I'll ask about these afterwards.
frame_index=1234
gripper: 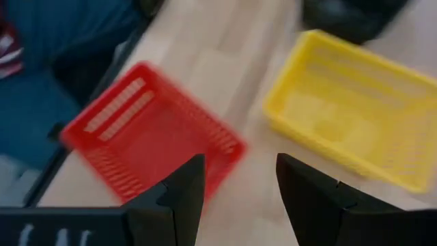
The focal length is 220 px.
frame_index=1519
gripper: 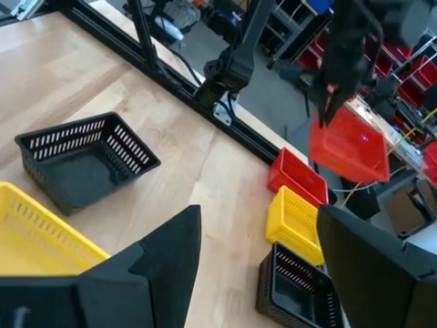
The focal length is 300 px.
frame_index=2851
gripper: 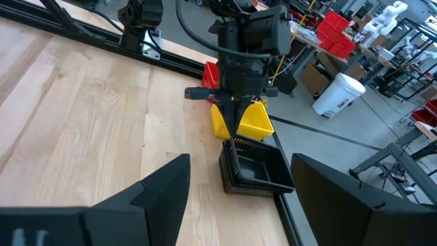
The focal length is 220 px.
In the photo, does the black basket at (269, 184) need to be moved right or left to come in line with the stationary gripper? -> left
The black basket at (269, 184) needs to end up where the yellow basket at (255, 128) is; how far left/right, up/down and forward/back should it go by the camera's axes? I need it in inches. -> left: 0.4 in, up: 4.2 in and forward: 4.0 in
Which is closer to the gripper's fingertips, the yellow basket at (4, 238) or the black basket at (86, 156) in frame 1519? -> the yellow basket
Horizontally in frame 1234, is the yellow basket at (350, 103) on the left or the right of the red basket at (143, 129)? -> right
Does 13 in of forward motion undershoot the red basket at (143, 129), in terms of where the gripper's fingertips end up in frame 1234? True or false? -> false
